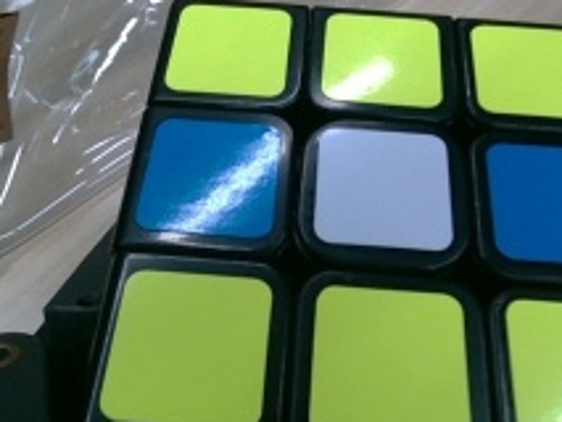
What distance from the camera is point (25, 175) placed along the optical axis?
0.144 meters

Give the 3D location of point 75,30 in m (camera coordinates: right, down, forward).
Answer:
(-0.060, -0.053, 0.169)

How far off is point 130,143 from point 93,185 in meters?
0.015

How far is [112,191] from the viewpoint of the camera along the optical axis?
0.146 m

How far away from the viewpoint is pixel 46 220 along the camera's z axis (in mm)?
140

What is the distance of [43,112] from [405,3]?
112 millimetres

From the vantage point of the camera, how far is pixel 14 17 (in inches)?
4.89

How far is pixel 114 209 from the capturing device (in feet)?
0.469

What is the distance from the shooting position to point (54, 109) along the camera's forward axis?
15.5 cm

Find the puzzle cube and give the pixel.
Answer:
[383,249]

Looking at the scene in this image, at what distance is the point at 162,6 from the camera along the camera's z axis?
175mm

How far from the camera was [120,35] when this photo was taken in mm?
168

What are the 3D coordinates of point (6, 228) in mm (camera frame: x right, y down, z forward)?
(-66, 4, 138)
